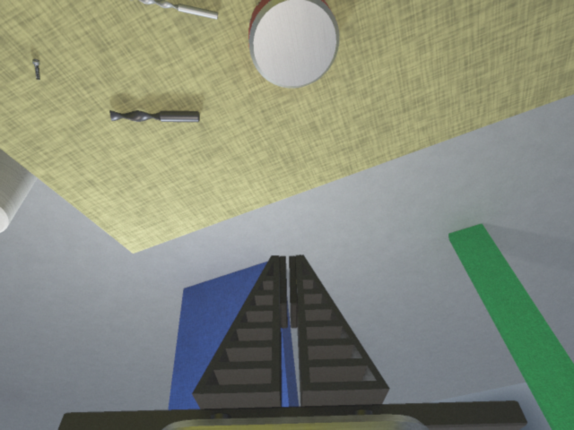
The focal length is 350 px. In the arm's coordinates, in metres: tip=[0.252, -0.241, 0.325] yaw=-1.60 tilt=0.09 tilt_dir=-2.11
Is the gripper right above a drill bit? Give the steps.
Drill bit: at (184, 8)
Where the gripper would land: (259, 30)
Gap right in the picture ≈ -0.067 m
Gap up in the picture ≈ 0.012 m
Picture right, in the arm's axes = (cos(yaw), sin(yaw)) = (cos(-1.60), sin(-1.60)) = (-0.029, -1.000)
Picture up, in the arm's axes = (-sin(yaw), cos(yaw)) = (1.000, -0.029)
Move = gap right × picture right + gap up × picture up = -0.067 × (-0.029, -1.000) + 0.012 × (1.000, -0.029) = (0.014, 0.067) m
Target = tip + move = (0.252, -0.241) + (0.014, 0.067) = (0.266, -0.174) m
Length of the move = √(0.014² + 0.067²) = 0.068 m
Lined up (within 0.02 m)? 0.068 ≥ 0.02, so no
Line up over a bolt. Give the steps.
Bolt: at (37, 68)
Where the gripper would land: (259, 30)
Gap right in the picture ≈ -0.222 m
Gap up in the picture ≈ -0.033 m
Picture right, in the arm's axes = (cos(yaw), sin(yaw)) = (cos(-1.60), sin(-1.60)) = (-0.029, -1.000)
Picture up, in the arm's axes = (-sin(yaw), cos(yaw)) = (1.000, -0.029)
Move = gap right × picture right + gap up × picture up = -0.222 × (-0.029, -1.000) + (-0.033) × (1.000, -0.029) = (-0.027, 0.223) m
Target = tip + move = (0.252, -0.241) + (-0.027, 0.223) = (0.225, -0.018) m
Length of the move = √((-0.027)² + 0.223²) = 0.225 m
Lined up already (within 0.02 m)? 0.225 ≥ 0.02, so no
